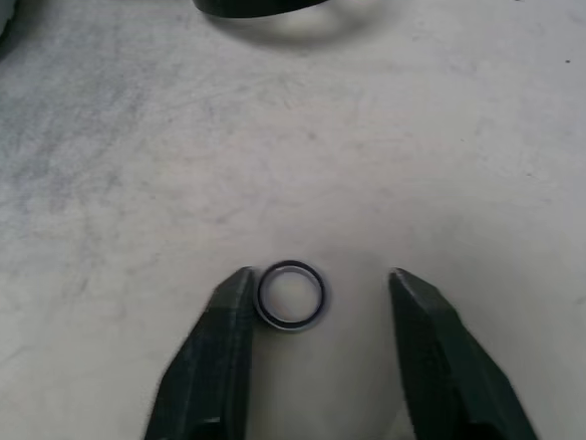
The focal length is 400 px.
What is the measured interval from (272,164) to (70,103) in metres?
0.073

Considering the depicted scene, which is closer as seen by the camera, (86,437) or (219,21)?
(86,437)

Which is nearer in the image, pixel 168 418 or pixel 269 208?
pixel 168 418

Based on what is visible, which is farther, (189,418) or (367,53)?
(367,53)

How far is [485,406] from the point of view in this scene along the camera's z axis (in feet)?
0.211

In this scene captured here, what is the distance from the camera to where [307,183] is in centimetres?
12.4

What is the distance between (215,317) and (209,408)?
19 mm

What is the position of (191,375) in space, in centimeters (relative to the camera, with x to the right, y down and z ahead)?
(-1.8, 2.7, 6.8)

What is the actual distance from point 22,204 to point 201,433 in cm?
9.3

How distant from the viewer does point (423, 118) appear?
138mm

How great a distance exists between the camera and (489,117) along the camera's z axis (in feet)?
0.458

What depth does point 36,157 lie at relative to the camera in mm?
122

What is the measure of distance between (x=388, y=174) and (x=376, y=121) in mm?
21

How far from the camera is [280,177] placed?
124 mm

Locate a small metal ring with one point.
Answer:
[292,296]

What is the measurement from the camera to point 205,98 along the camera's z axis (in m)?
0.136

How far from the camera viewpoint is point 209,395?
0.213ft

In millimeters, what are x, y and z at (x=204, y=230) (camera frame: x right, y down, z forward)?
(-26, 3, 115)
